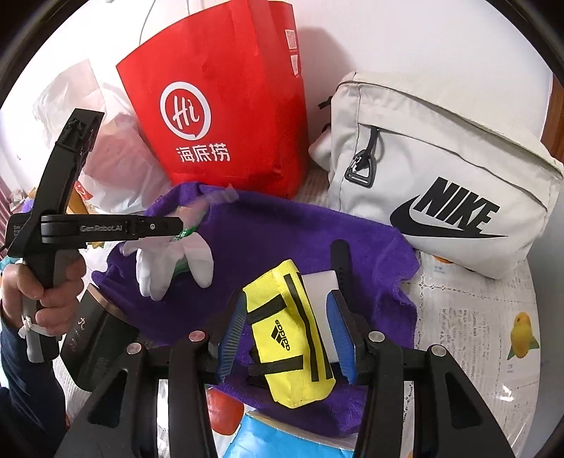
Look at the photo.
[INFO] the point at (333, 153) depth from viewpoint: 235 mm
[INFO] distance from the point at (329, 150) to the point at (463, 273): 228 mm
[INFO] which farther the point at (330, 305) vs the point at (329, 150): The point at (329, 150)
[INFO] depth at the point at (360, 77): 169 mm
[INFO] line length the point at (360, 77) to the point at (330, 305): 218 mm
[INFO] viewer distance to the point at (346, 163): 222 mm
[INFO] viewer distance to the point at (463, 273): 199 mm
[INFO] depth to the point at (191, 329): 203 mm
